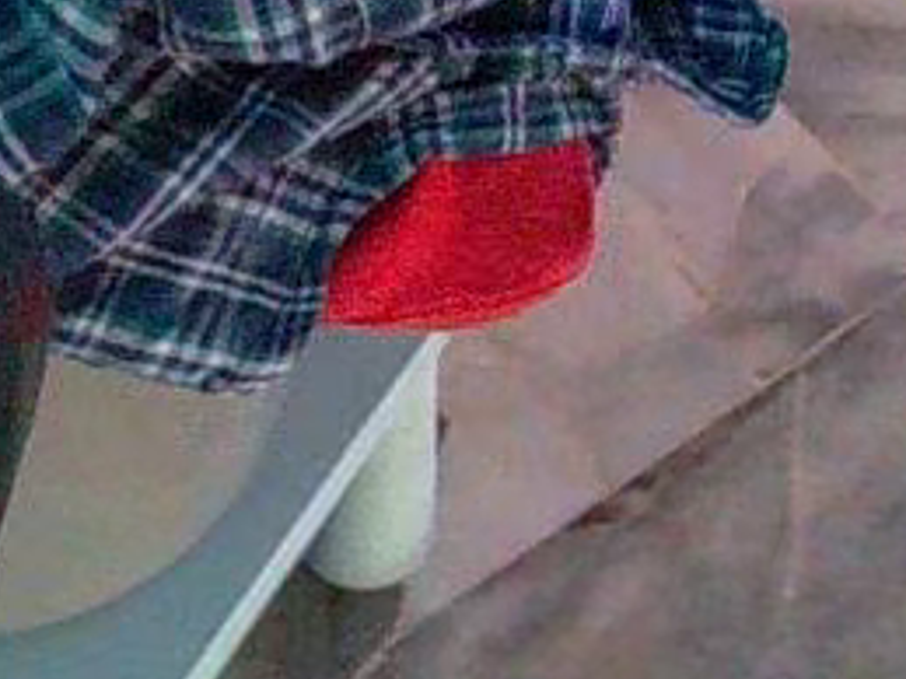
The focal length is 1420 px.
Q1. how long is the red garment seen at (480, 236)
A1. 4.7 cm

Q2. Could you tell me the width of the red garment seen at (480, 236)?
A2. 3.0 cm

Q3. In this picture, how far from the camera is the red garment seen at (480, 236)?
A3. 25.0 cm

